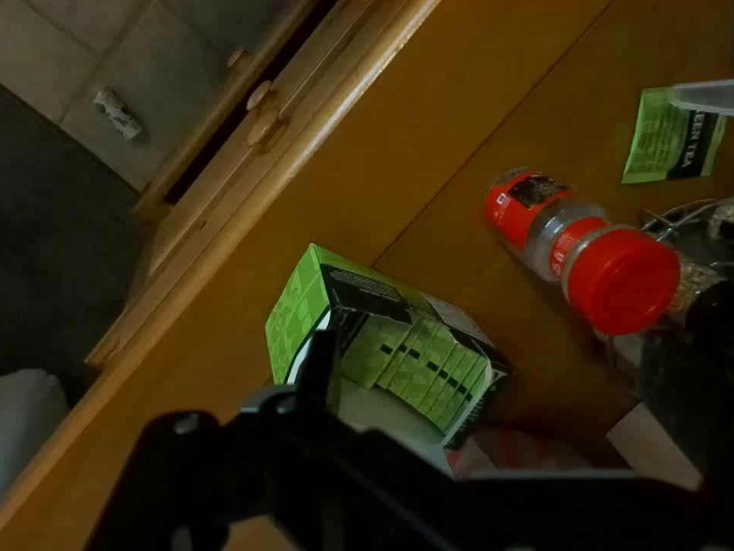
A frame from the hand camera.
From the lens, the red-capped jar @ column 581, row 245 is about 11.3 in away.
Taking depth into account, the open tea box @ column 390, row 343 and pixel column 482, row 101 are 6.6 in apart.
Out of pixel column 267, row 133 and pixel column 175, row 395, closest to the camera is pixel column 175, row 395.
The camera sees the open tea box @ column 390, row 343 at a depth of 14.7 in.
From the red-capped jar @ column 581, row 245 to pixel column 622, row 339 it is 5.7 in.
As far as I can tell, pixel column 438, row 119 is 13.9 in from the camera.
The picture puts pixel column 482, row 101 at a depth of 13.9 in.
